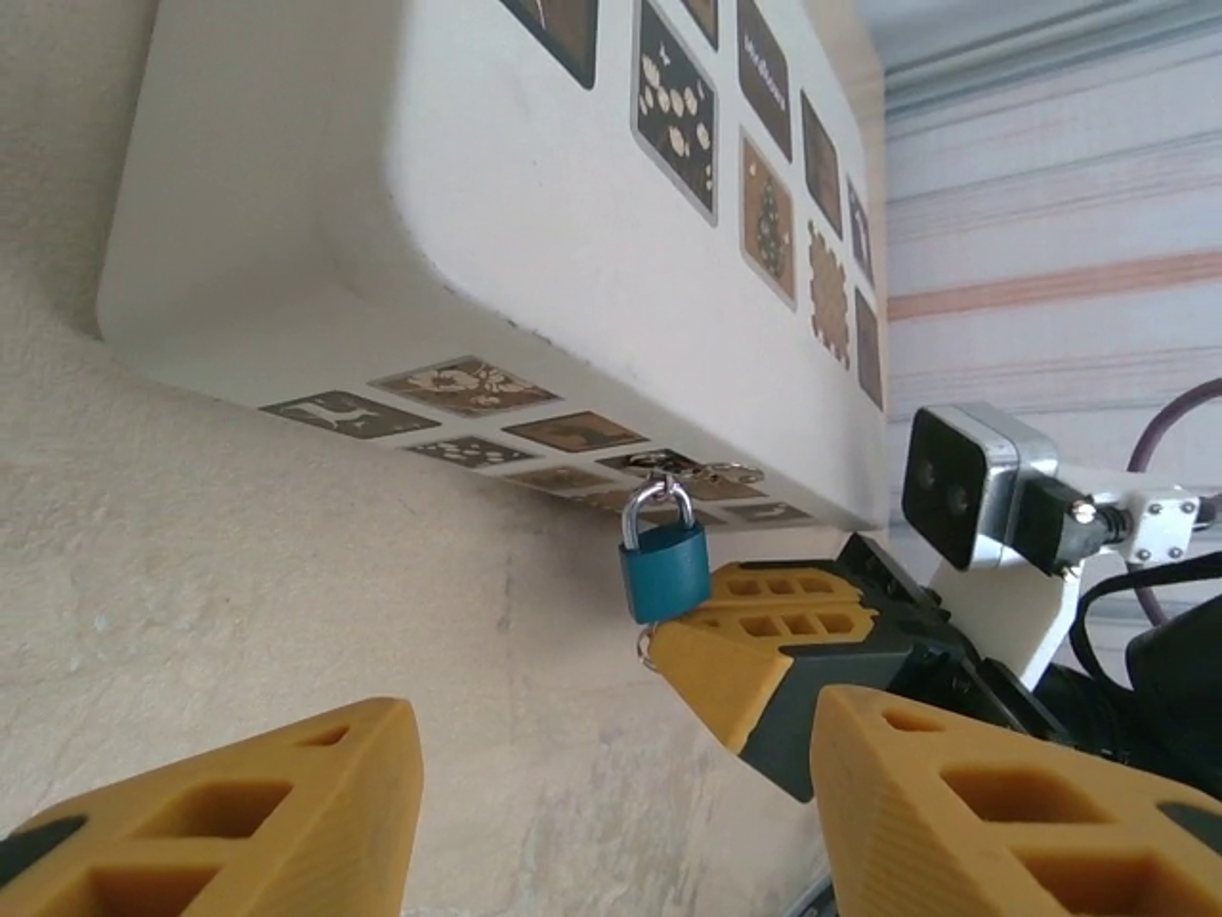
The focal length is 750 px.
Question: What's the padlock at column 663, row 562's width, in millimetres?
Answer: 24

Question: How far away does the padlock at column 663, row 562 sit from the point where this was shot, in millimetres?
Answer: 204

